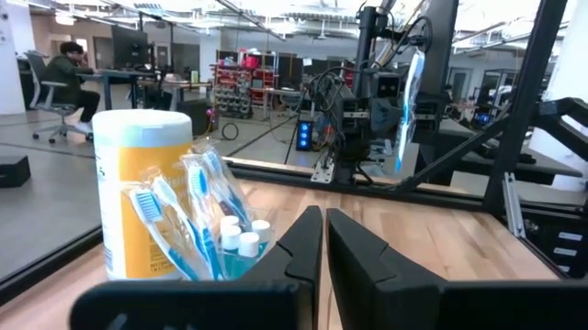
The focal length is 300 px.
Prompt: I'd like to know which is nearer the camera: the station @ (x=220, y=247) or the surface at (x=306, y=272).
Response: surface at (x=306, y=272)

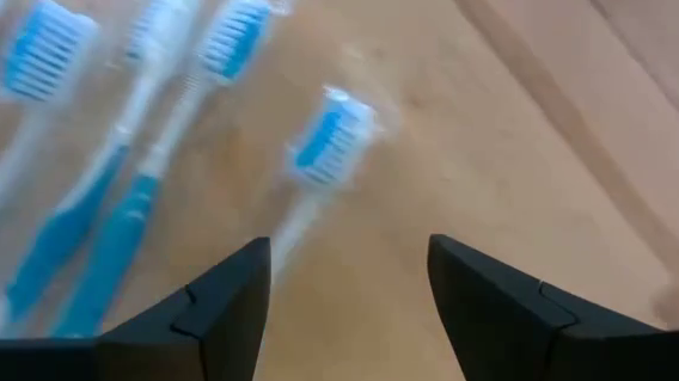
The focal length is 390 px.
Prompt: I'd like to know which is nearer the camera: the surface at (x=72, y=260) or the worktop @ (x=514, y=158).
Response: surface at (x=72, y=260)

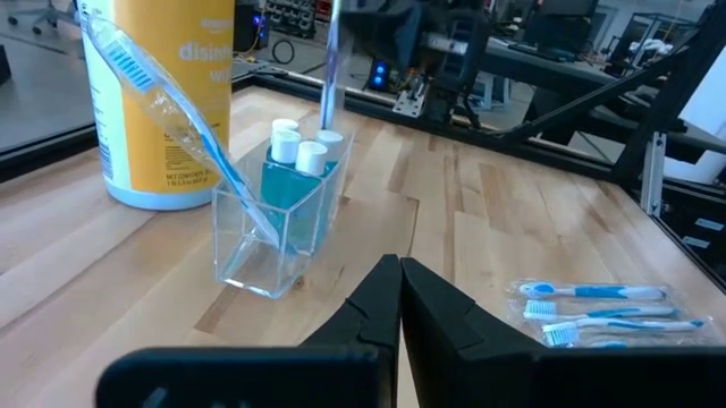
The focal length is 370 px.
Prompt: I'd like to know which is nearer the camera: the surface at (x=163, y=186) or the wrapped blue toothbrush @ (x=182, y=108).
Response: wrapped blue toothbrush @ (x=182, y=108)

